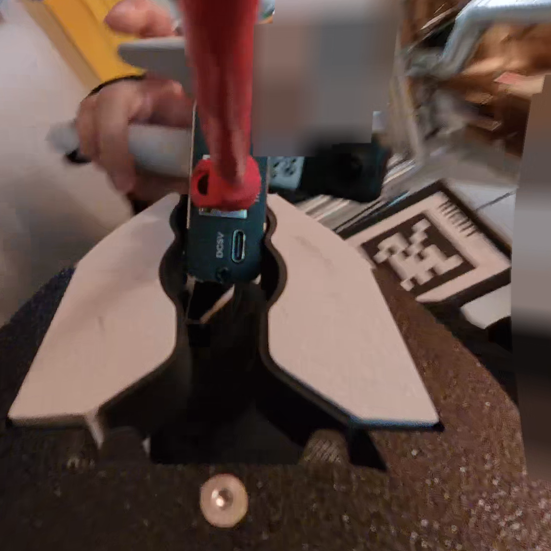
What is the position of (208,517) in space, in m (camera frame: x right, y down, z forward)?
(-0.009, 0.029, 0.051)

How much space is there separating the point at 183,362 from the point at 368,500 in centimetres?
3.8

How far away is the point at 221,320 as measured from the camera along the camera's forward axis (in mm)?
367

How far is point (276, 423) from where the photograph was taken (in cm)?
8.1

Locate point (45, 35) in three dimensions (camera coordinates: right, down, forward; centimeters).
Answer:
(-28.4, -29.5, 41.4)

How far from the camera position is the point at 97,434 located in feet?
0.203

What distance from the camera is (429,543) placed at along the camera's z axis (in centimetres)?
5.2

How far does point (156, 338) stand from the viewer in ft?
0.245

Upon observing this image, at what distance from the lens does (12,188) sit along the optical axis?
218mm

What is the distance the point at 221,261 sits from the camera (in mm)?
108

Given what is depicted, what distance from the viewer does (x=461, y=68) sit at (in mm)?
3081

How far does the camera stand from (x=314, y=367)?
0.242 feet

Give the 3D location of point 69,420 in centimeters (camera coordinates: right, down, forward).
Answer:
(-3.3, 2.2, 6.1)

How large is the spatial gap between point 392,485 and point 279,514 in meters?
0.015
